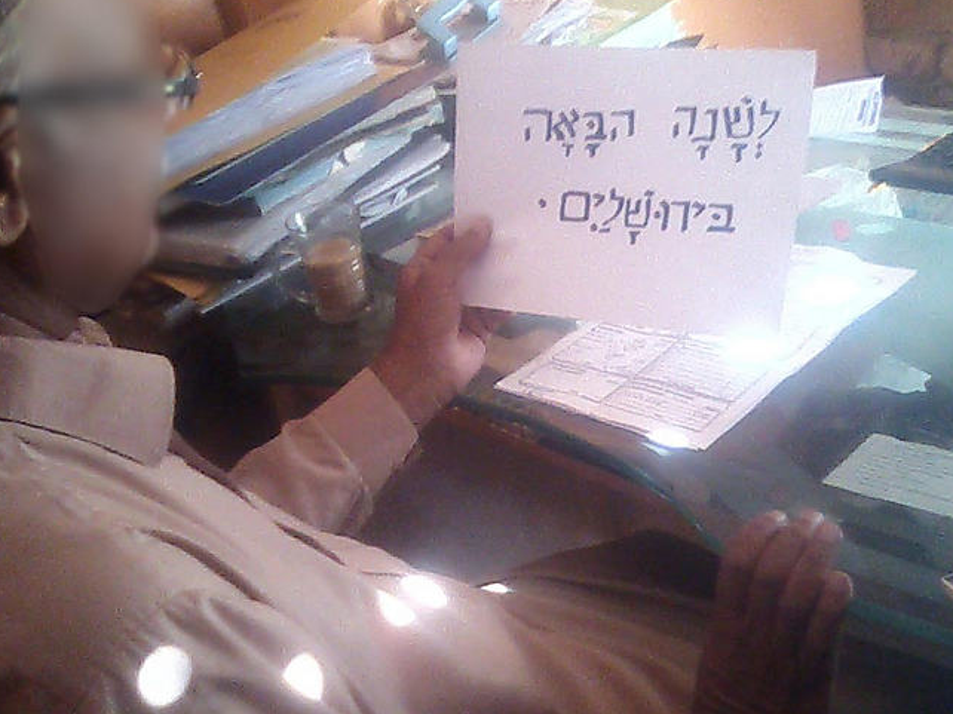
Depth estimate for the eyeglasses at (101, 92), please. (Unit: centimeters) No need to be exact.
Approx. 73 centimeters
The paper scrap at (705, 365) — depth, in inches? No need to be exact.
Approx. 44 inches
